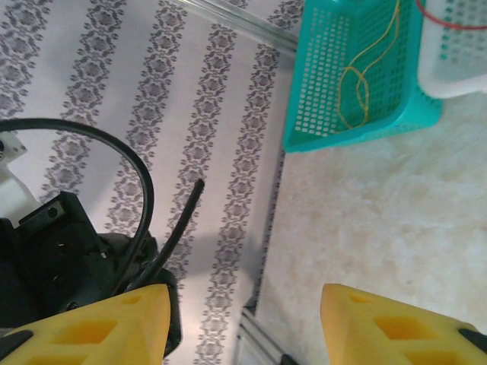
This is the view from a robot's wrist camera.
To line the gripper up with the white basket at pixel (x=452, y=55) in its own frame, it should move 21.8 centimetres right and 6.1 centimetres up.
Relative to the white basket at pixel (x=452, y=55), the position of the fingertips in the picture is lower.
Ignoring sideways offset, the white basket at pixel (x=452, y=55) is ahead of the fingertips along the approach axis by 26.8 centimetres.
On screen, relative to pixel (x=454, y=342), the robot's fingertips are higher.
